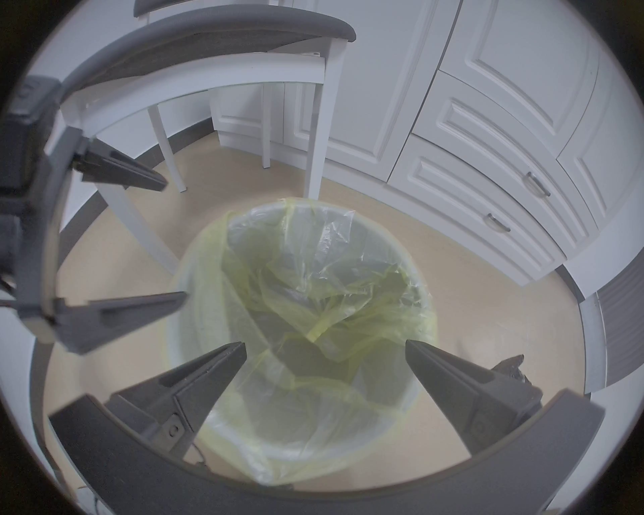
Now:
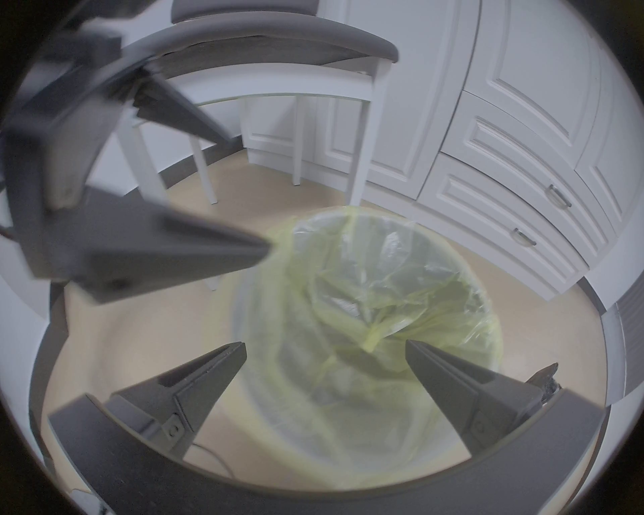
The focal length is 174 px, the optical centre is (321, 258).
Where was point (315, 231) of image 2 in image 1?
[250, 225]
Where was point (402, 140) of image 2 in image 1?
[371, 121]
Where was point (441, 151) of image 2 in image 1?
[412, 132]
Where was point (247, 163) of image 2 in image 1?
[218, 145]
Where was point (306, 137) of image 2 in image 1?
[274, 119]
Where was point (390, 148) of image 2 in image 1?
[359, 129]
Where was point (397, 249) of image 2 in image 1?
[337, 239]
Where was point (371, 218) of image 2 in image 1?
[309, 209]
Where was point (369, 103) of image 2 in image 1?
[322, 85]
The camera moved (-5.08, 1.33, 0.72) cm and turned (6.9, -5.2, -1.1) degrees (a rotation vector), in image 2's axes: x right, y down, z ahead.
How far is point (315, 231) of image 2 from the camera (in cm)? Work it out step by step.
Same point in image 1: (250, 225)
Lens distortion: small
With the camera's turn undone = (250, 225) rotated by (-6.9, 5.2, 1.1) degrees = (269, 246)
Shift in x = 269 - 315 = -46 px
Pixels from centre = 269 - 321 = -52 px
Depth = (focal length * move right - pixels from centre * move ahead) / shift = (174 * (-5.08) - (-52) * 0.72) / (-46) = (-883.92 - (-37.44)) / (-46) = -846.48 / (-46) = 18.4 cm
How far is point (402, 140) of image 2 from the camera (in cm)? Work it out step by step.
Same point in image 1: (371, 121)
Lens distortion: too large to triangulate
Estimated depth ~ 41.9 cm
